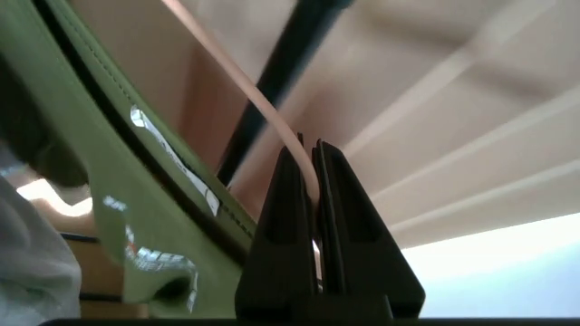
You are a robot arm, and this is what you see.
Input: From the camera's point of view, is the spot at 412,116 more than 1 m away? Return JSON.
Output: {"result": false}
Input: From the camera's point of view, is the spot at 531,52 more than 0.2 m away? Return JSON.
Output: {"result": true}
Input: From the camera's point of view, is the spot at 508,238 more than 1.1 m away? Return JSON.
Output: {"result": false}
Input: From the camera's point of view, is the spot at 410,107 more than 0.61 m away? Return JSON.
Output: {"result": false}
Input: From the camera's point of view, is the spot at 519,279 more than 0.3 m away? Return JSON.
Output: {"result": true}
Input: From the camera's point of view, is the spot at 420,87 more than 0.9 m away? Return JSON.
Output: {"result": false}
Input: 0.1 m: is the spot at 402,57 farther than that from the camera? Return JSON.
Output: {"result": true}
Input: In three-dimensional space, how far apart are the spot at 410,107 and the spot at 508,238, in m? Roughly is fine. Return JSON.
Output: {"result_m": 0.66}
